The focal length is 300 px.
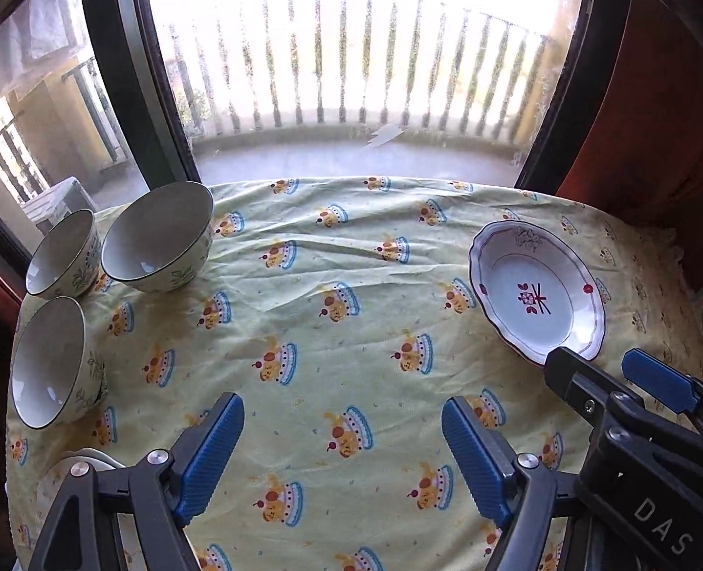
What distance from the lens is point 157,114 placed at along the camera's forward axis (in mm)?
378

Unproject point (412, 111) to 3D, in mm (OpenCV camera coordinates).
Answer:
(113, -324, 483)

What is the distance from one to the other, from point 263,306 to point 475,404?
0.21 meters

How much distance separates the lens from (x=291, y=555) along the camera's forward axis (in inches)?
6.00

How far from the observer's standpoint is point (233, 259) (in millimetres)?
298

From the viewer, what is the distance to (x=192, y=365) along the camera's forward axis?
0.762 feet

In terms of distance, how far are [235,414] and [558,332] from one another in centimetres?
30.7

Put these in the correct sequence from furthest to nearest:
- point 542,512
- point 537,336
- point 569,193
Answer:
point 569,193
point 537,336
point 542,512

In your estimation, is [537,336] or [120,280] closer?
[120,280]

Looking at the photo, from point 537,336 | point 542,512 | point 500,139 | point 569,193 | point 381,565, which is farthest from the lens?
point 500,139

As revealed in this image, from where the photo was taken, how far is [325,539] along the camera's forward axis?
6.38 inches

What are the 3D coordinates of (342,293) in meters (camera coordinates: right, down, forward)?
(-0.008, 0.007, 0.279)

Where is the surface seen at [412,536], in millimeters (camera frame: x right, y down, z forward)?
(49, 187, 165)

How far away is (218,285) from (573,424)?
379 mm

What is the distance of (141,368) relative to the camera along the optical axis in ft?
0.75

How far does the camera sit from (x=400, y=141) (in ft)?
1.75

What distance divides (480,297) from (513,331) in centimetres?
5.5

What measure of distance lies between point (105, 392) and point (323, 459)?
0.738 feet

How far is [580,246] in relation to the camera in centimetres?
34.6

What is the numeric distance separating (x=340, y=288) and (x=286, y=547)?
23.1 centimetres

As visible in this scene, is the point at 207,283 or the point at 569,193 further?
the point at 569,193

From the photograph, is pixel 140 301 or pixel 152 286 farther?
pixel 140 301

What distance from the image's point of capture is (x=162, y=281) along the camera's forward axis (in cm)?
22.0
